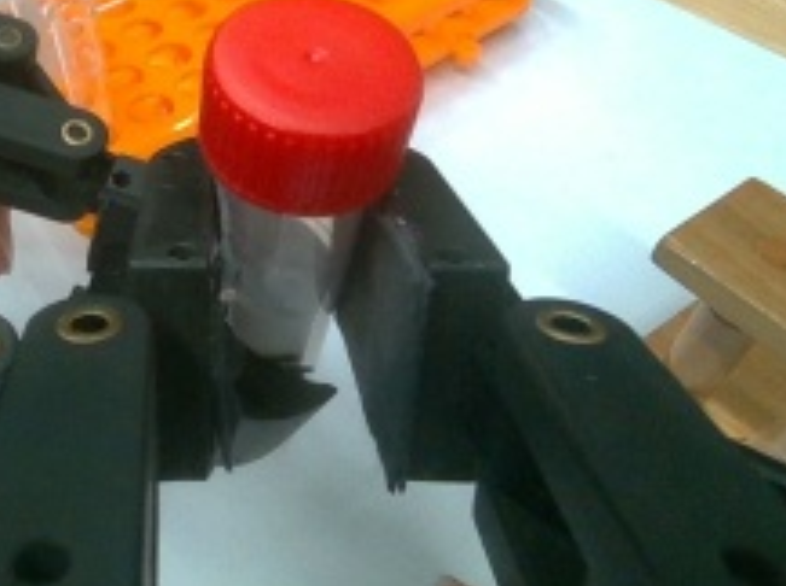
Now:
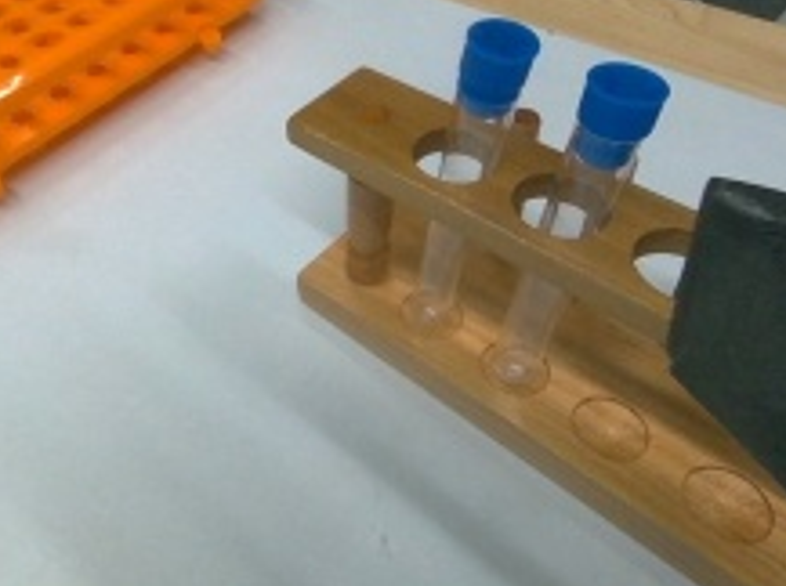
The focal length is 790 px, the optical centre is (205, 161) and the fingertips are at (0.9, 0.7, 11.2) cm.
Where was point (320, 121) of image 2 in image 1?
[706, 249]
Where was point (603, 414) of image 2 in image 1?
out of view
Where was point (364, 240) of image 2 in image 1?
[700, 373]
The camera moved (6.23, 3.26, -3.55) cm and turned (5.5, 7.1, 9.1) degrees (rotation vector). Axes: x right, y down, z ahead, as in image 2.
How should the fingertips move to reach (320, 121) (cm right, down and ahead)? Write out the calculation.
Same point in image 1: (706, 249)
Lens distortion: small
Corrected for the turn = (706, 249) rotated by (-5.5, -7.1, -9.1) degrees = (595, 249)
Parallax in x = 595 - 320 = 275 px
Pixels from centre = 595 - 205 = 390 px
Depth = (focal length * move right - pixels from centre * move ahead) / parallax = (790 * 6.23 - 390 * (-3.55)) / 275 = (4921.7 - (-1384.5)) / 275 = 6306.2 / 275 = 22.9 cm
Right of the camera = (x - centre x) * depth / focal length = (320 - 205) * 22.9 / 790 = 3.3 cm
Down from the camera = (y - centre y) * depth / focal length = (121 - 161) * 22.9 / 790 = -1.2 cm
From the fingertips = (right, down, depth) - fingertips = (3.3, -1.2, 22.9) - (0.9, 0.7, 11.2) = (2.4, -1.9, 11.7) cm
Between the fingers? no
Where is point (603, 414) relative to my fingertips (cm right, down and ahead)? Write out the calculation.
Same point in image 1: out of view, so can't triangulate
Depth ~ 22.2 cm
Right of the camera = (x - centre x) * depth / focal length = (603 - 205) * 22.2 / 790 = 11.2 cm
Down from the camera = (y - centre y) * depth / focal length = (414 - 161) * 22.2 / 790 = 7.1 cm
From the fingertips = (right, down, depth) - fingertips = (11.2, 7.1, 22.2) - (0.9, 0.7, 11.2) = (10.3, 6.4, 11.0) cm
Between the fingers? no
